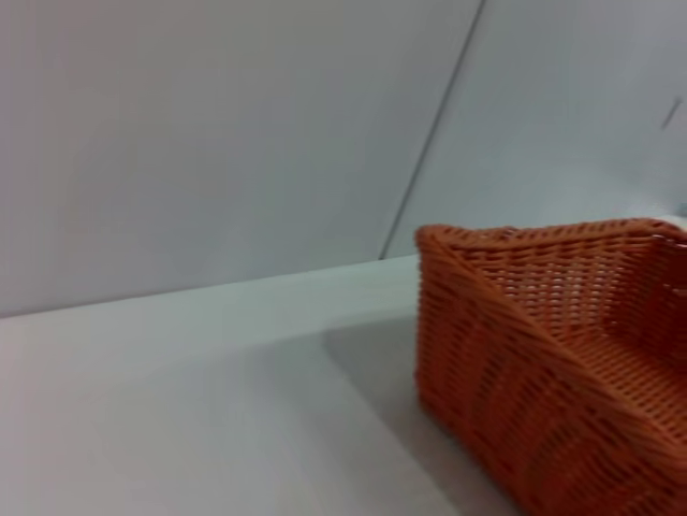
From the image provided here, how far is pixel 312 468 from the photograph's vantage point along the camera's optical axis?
0.314 metres

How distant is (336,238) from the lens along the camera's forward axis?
1.571ft

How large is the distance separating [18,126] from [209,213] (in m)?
0.120

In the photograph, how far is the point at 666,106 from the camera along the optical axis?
0.679 m

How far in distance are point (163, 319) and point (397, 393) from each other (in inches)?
5.64

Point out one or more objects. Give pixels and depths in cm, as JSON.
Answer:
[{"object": "orange basket", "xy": [558, 355], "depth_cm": 27.4}]

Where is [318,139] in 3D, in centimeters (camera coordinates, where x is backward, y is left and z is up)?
(-41.3, 1.1, 7.7)

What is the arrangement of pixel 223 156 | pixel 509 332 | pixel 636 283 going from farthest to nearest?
pixel 636 283, pixel 223 156, pixel 509 332

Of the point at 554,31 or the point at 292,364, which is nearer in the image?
the point at 292,364

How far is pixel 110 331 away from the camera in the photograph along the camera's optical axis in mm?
361

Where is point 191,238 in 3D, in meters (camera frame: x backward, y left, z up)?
(-0.395, 0.087, 0.014)

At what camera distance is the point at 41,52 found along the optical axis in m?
0.286

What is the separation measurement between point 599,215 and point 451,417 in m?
0.462

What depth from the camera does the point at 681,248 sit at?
1.587ft

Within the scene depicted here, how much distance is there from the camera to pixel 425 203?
0.522m

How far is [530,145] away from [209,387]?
363mm

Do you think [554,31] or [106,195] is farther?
[554,31]

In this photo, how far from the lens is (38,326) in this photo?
0.348 metres
